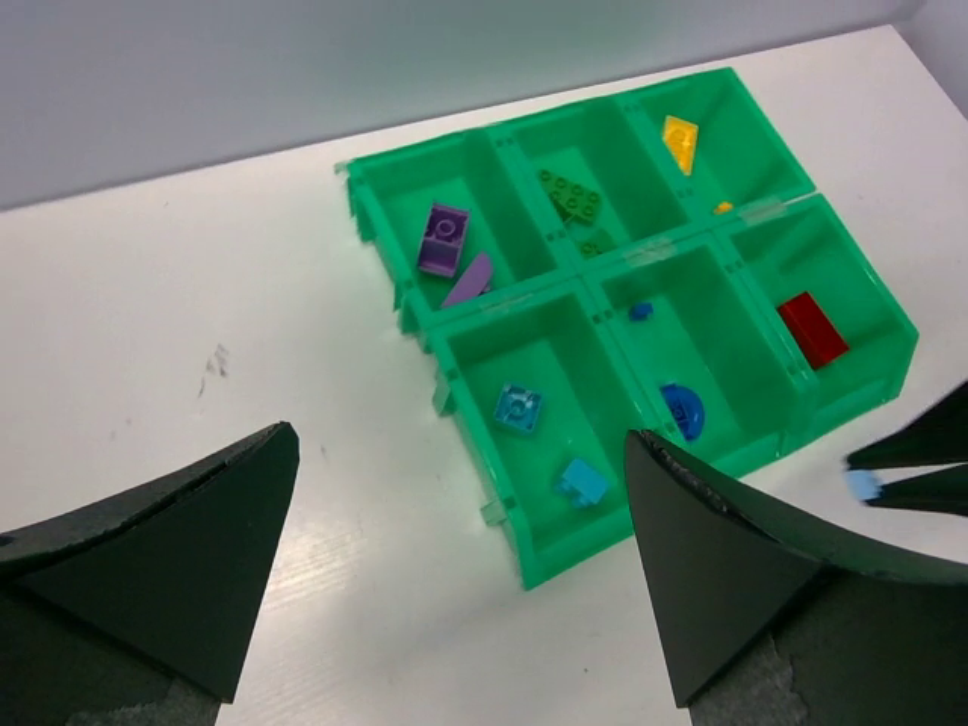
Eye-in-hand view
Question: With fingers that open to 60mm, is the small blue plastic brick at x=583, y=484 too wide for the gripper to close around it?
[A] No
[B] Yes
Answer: [A]

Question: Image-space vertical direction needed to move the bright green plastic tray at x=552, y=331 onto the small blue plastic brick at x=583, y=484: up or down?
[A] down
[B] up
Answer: [A]

